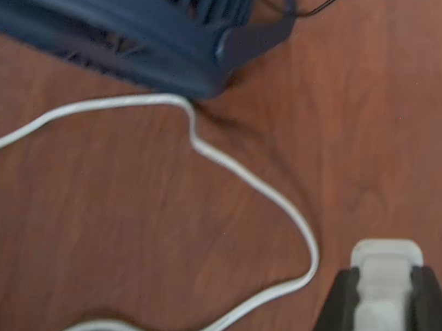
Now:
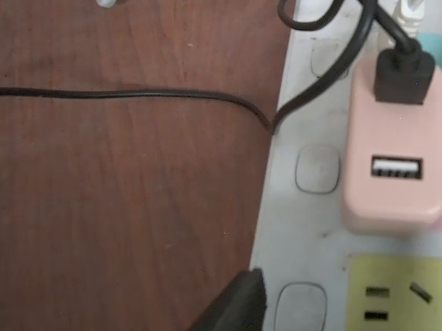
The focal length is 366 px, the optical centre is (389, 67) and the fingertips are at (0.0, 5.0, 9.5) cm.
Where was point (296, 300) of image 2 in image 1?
out of view
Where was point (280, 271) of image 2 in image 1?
out of view
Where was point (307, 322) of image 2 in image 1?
out of view
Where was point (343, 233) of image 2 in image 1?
out of view
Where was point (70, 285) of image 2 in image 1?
[422, 54]
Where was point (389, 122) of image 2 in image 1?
out of view
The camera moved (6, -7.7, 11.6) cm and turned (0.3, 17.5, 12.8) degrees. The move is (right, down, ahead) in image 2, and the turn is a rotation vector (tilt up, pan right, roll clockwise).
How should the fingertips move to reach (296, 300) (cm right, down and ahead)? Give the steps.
Same point in image 1: out of view, so can't triangulate
Estimated depth: about 11.4 cm
Right of the camera: about -2.9 cm
Down from the camera: about 6.8 cm
From the fingertips = (right, down, depth) - fingertips = (-2.9, 6.8, 11.4) - (0.0, 5.0, 9.5) = (-2.9, 1.8, 1.9) cm
Between the fingers? no
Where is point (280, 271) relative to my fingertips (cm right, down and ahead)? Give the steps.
Same point in image 1: out of view, so can't triangulate
Estimated depth: about 11.7 cm
Right of the camera: about -3.5 cm
Down from the camera: about 6.1 cm
From the fingertips = (right, down, depth) - fingertips = (-3.5, 6.1, 11.7) - (0.0, 5.0, 9.5) = (-3.5, 1.1, 2.2) cm
Between the fingers? no
